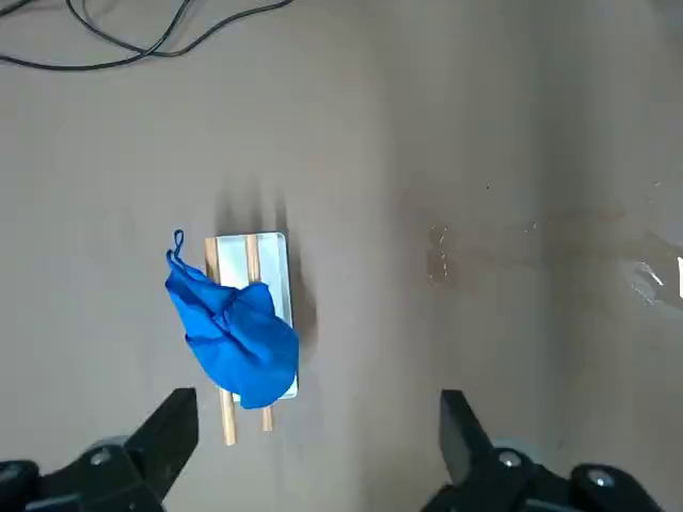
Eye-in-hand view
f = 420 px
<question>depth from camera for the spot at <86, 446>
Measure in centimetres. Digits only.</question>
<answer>60.7</answer>
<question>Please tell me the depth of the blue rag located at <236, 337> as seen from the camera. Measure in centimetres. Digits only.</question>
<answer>43.8</answer>
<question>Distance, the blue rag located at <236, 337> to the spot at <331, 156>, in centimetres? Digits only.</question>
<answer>28.6</answer>
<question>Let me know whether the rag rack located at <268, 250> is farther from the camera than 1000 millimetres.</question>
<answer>no</answer>
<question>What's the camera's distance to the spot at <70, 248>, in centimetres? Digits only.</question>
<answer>58.8</answer>
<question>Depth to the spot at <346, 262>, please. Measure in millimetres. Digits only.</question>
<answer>591</answer>
